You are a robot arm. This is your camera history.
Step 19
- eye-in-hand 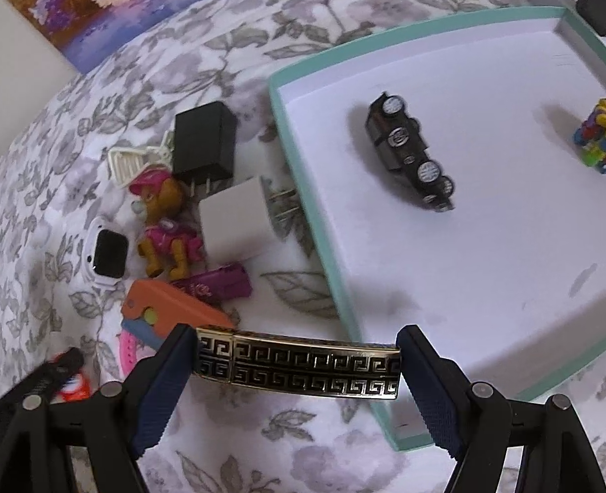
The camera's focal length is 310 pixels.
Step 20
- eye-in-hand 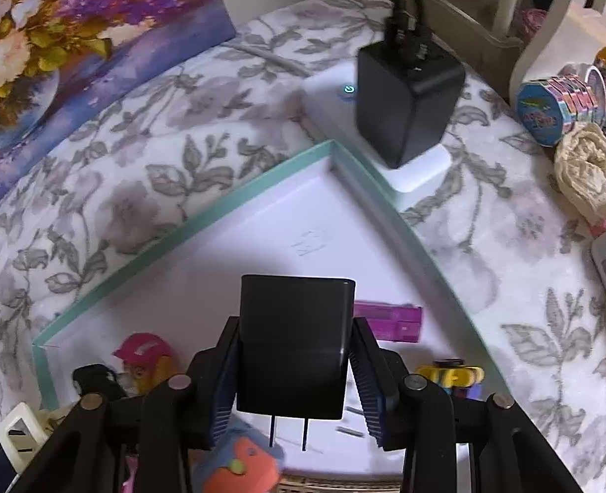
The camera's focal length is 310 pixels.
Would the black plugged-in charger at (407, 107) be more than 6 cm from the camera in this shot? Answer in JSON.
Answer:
{"estimate": true}
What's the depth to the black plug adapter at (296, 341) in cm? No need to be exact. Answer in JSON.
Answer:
{"estimate_cm": 10}
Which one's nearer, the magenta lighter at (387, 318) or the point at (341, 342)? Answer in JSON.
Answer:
{"estimate": "point at (341, 342)"}
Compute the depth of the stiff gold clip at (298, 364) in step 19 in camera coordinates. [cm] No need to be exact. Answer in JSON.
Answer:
{"estimate_cm": 10}
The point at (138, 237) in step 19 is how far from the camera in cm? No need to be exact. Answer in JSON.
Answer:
{"estimate_cm": 22}
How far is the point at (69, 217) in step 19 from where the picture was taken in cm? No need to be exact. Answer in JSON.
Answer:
{"estimate_cm": 26}
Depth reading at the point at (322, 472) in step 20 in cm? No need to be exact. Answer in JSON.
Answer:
{"estimate_cm": 14}
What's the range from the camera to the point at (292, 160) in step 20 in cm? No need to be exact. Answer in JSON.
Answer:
{"estimate_cm": 18}
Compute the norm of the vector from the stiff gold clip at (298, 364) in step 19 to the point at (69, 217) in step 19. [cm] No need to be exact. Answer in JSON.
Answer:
{"estimate_cm": 31}
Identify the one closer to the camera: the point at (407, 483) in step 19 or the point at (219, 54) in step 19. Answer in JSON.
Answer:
{"estimate": "point at (407, 483) in step 19"}
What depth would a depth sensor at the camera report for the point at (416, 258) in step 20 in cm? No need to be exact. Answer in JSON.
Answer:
{"estimate_cm": 16}
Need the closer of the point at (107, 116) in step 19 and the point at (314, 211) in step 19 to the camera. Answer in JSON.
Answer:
{"estimate": "point at (314, 211) in step 19"}
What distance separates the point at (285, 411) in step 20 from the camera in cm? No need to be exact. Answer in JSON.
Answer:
{"estimate_cm": 10}
